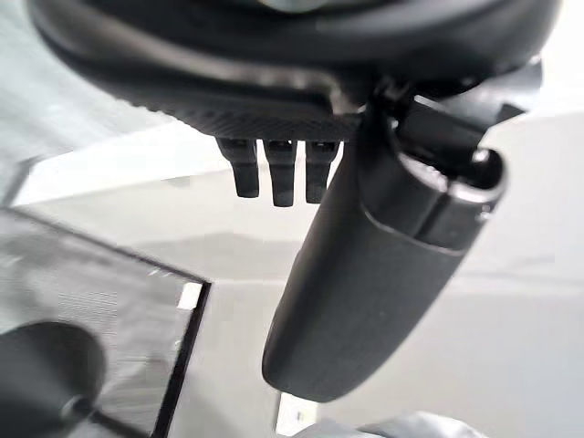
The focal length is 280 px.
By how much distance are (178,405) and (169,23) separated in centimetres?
117.6

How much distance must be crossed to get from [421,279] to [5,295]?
3.362 feet

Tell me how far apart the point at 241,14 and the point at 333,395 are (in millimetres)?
121

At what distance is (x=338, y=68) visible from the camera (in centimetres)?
5.1

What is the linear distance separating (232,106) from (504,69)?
5.3cm

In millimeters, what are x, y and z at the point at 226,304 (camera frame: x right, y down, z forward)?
(-288, 274, 1016)

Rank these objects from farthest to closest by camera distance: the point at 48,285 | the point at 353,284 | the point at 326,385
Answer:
1. the point at 48,285
2. the point at 326,385
3. the point at 353,284

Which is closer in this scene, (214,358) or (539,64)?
(539,64)

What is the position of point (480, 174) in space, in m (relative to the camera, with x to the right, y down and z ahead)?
(0.037, -0.011, 0.058)

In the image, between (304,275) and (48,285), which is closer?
(304,275)

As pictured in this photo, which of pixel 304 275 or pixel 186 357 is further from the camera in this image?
pixel 186 357

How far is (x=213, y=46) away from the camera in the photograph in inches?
1.87

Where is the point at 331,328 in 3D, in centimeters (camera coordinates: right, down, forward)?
(0.8, 3.1, 8.7)

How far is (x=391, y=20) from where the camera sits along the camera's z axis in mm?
44

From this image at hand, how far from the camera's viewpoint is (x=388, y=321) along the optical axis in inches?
3.18

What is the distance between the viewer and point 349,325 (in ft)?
0.28

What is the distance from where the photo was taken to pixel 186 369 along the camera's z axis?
0.99 meters

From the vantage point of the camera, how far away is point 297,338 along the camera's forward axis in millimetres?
95

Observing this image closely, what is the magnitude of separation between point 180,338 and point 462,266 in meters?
0.94

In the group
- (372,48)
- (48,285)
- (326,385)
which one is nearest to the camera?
(372,48)

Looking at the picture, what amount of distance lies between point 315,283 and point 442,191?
43 millimetres

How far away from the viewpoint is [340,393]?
0.11 m

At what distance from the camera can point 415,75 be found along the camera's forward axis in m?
0.05
